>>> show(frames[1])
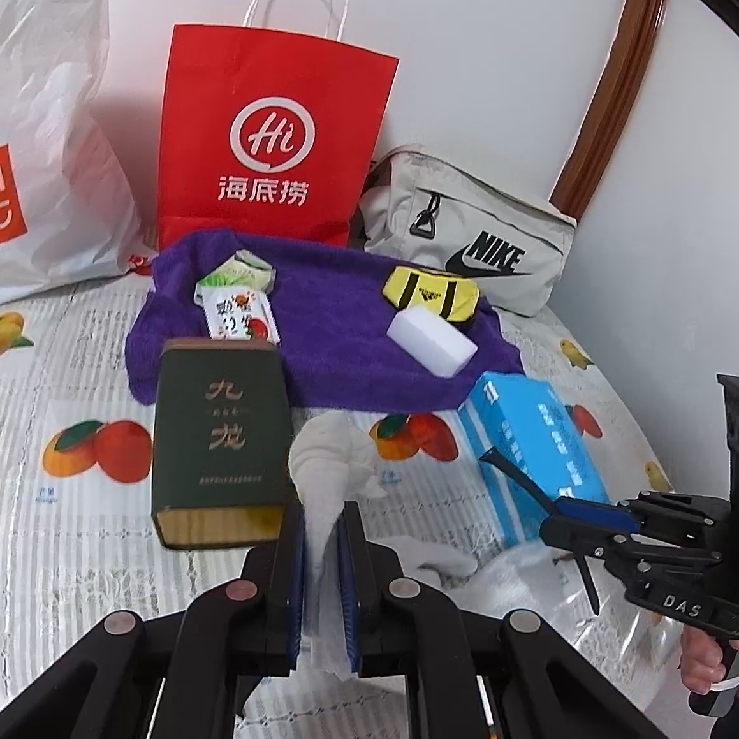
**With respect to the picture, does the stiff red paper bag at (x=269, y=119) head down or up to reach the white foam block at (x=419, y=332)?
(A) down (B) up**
A

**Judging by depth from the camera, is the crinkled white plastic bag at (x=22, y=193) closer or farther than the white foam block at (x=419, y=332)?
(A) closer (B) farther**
A

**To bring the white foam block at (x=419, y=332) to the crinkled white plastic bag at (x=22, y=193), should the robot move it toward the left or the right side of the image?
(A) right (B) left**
B

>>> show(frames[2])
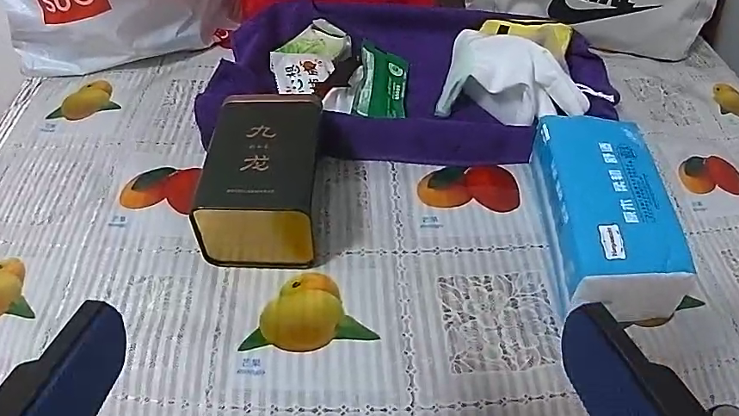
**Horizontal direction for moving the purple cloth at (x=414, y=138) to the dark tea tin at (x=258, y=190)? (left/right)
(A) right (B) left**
B

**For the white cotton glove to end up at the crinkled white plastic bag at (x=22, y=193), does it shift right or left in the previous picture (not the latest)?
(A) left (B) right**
A

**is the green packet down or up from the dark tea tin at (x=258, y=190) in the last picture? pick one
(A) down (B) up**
B

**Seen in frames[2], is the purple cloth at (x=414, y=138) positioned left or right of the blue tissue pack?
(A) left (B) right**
A

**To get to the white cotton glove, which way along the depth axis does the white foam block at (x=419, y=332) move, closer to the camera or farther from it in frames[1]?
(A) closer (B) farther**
A

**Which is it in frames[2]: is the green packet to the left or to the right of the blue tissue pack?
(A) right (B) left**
B

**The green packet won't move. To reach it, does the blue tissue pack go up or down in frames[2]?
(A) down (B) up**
B

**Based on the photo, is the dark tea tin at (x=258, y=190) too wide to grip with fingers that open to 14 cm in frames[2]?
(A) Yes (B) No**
B

